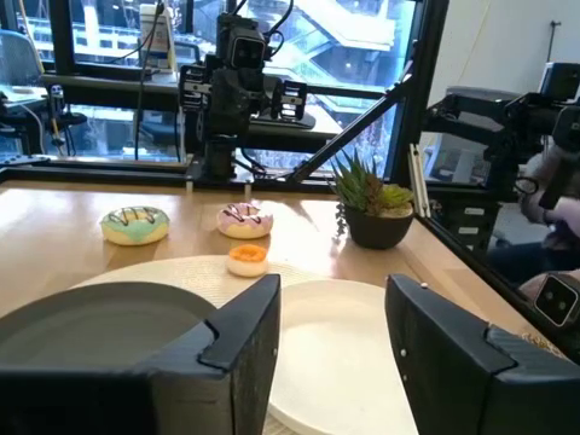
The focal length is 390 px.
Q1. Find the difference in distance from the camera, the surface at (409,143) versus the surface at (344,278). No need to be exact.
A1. approximately 286 millimeters

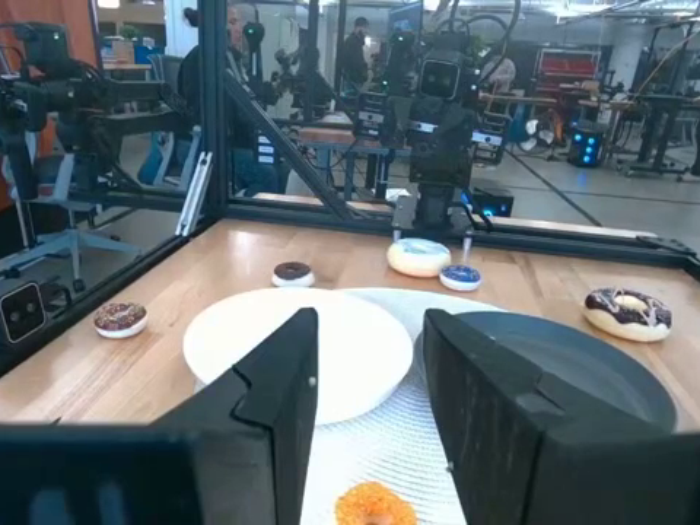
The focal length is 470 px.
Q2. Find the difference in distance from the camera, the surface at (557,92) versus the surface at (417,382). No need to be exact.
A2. approximately 3776 millimeters

